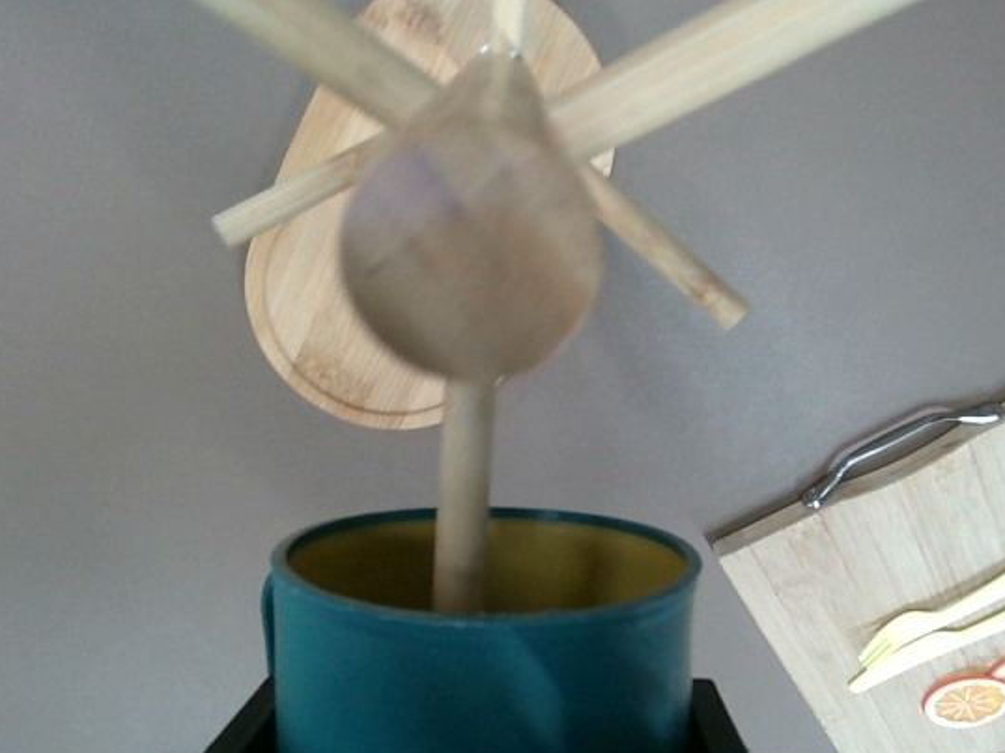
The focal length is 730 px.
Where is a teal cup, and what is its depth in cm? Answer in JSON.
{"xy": [497, 750], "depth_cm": 10.1}
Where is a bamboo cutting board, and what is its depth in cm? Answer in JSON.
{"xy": [916, 531], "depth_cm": 43.4}
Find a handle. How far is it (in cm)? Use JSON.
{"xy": [987, 413], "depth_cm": 39.9}
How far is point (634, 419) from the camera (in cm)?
40.6
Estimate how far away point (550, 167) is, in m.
0.063
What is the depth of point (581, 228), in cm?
6.4
